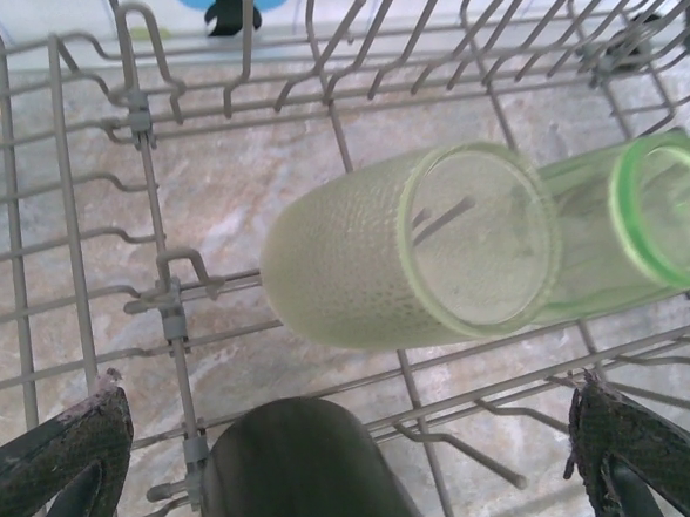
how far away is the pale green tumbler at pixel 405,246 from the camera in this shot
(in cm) 12.4
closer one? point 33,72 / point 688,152 point 688,152
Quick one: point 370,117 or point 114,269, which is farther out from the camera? point 370,117
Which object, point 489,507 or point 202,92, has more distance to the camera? point 202,92
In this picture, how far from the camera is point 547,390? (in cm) 28.1
